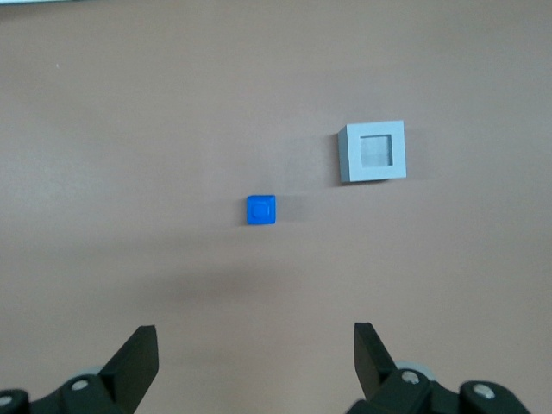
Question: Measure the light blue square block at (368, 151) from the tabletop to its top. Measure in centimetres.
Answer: ~8.0 cm

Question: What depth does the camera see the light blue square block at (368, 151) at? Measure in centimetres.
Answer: ~53.5 cm

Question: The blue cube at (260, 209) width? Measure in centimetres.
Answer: ~4.6 cm

